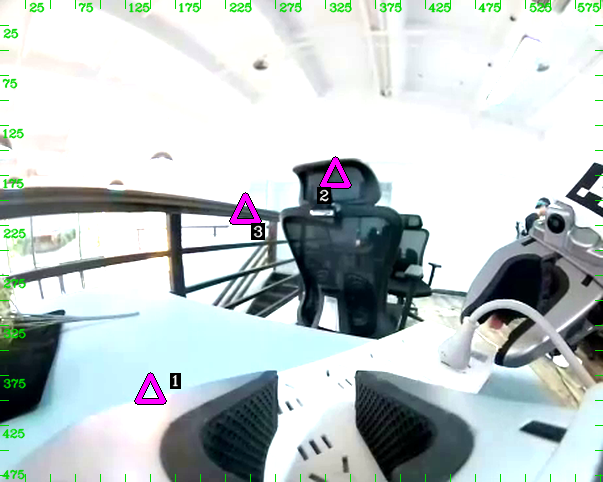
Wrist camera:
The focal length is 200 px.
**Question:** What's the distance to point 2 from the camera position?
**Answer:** about 2.2 feet

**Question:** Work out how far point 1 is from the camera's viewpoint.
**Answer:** about 0.4 feet

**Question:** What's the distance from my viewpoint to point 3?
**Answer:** about 4.0 feet

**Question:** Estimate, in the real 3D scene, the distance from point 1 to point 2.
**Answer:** about 2.3 feet

